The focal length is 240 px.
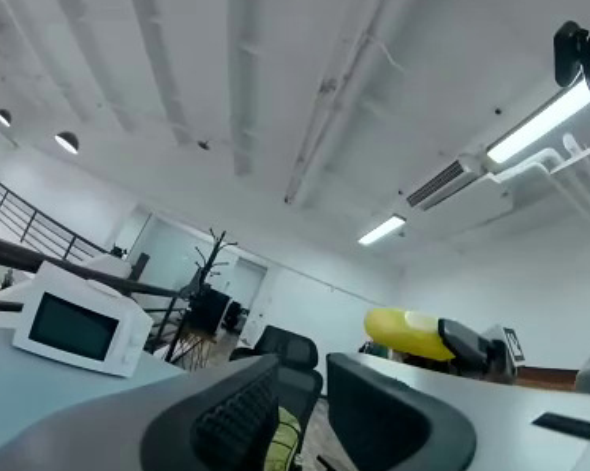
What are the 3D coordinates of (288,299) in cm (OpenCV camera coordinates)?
(-12.5, 124.9, 454.8)

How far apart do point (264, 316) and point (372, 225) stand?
274.5cm

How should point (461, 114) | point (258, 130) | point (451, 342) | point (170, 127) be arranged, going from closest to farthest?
point (451, 342) → point (461, 114) → point (258, 130) → point (170, 127)

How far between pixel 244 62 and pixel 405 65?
6.043 feet

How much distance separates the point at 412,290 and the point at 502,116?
3436 mm

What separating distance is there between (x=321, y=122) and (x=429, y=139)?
123.4 centimetres

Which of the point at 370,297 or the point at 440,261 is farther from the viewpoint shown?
the point at 370,297

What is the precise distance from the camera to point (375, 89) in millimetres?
2144

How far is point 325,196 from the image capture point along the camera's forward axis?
4409mm

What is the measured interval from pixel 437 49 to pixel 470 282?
118.47 inches

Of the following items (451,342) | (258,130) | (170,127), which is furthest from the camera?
(170,127)

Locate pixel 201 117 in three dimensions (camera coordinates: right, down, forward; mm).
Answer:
(-1625, -2060, 3787)

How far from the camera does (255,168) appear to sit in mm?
4598

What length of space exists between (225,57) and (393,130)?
82.18 inches

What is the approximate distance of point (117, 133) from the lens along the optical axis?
4744 millimetres

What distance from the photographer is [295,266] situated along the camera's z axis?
4.666 m

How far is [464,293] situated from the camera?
3.009 metres

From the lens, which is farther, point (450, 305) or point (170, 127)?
point (170, 127)

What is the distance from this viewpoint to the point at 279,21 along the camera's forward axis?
1895 mm

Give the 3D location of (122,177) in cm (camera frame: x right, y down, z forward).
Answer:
(-378.7, -128.3, 454.7)

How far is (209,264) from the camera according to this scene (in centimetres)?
203.0

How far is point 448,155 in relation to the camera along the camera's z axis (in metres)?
2.370

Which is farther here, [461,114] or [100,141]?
[100,141]
